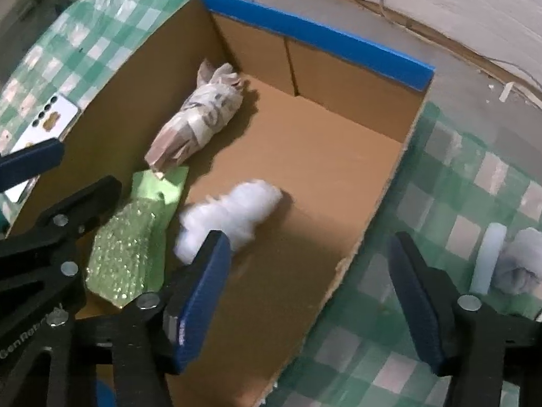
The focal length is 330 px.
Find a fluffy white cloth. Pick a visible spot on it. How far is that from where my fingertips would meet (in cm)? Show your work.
Where the fingertips would meet: at (310, 246), depth ≈ 12.9 cm
Fluffy white cloth: at (233, 214), depth ≈ 23.7 cm
Ahead = object depth − fingertip depth = 23.7 − 12.9 = 10.8 cm
Right of the fingertips ≈ -5.7 cm
Down from the fingertips ≈ 0.6 cm
Total distance = √(ahead² + right² + down²) = √(10.8² + (-5.7)² + 0.6²) = 12.2 cm
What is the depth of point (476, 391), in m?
0.048
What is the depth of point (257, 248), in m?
0.270
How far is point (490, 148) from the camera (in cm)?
28.4
